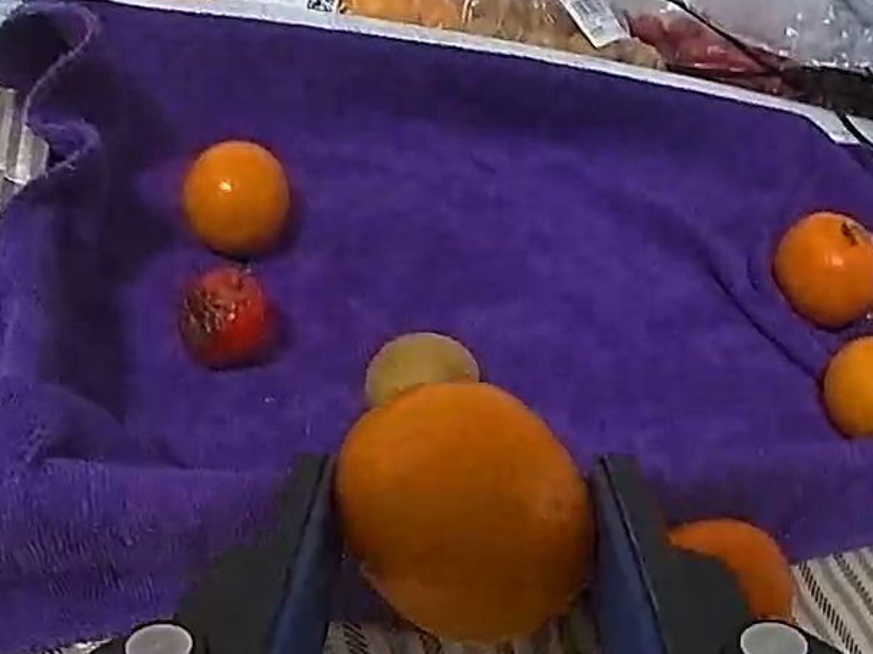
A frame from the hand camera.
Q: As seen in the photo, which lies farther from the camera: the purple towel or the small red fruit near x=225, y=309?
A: The purple towel
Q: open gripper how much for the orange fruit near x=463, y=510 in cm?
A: About 3.1 cm
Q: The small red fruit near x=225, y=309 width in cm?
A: About 2.4 cm
